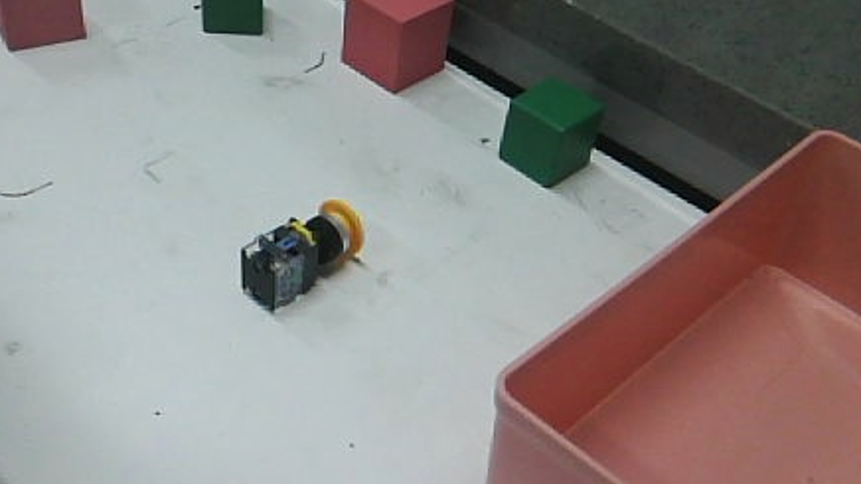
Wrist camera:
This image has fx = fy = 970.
**Question:** From this photo, how wide is the green cube seen at (555, 117)?
**Answer:** Approximately 66 millimetres

**Question:** How far apart are the green cube seen at (555, 117) and the pink cube seen at (397, 22) in real space, point to point?
**Answer:** Approximately 141 millimetres

**Question:** Tell me which of the pink bin seen at (765, 407) and the pink cube seen at (397, 22) is more distant from the lens.
**Answer:** The pink cube

